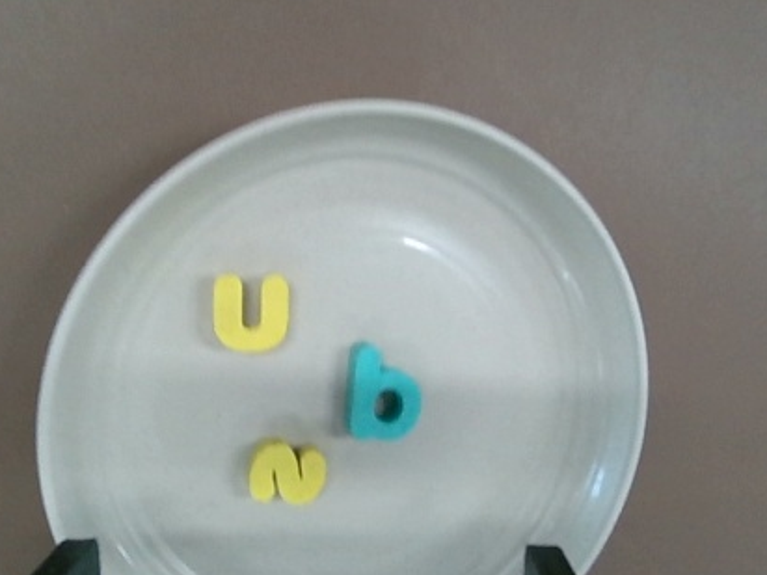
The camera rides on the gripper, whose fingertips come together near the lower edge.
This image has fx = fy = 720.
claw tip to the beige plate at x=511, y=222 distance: 13.1 centimetres
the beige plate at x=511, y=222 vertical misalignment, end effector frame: up: 7.6 centimetres
